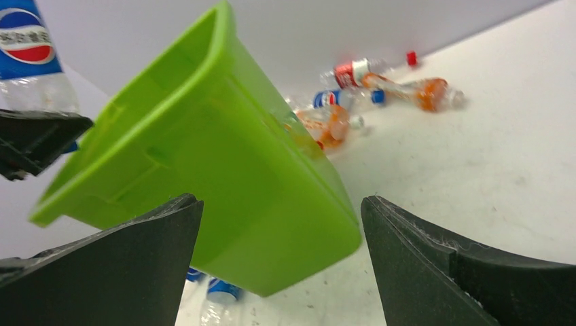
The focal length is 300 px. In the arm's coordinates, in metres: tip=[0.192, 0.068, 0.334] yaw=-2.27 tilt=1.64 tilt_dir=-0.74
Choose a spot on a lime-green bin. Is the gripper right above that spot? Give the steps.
Lime-green bin: at (197, 134)
Spot straight below the gripper: below the image
Offset right in the image ~ -0.102 m
Offset up in the image ~ 0.125 m
Image right, in the arm's axes = (cos(yaw), sin(yaw)) = (cos(-2.27), sin(-2.27)) = (-0.644, -0.765)
Image up, in the arm's axes = (-sin(yaw), cos(yaw)) = (0.765, -0.644)
Move = offset right * image right + offset up * image up = -0.102 * (-0.644, -0.765) + 0.125 * (0.765, -0.644) = (0.161, -0.002) m
New position = tip + move = (0.192, 0.068) + (0.161, -0.002) = (0.353, 0.066) m
Length of the move = sqrt(0.161**2 + (-0.002)**2) = 0.161 m
Lined up (within 0.02 m)? 0.161 >= 0.02, so no
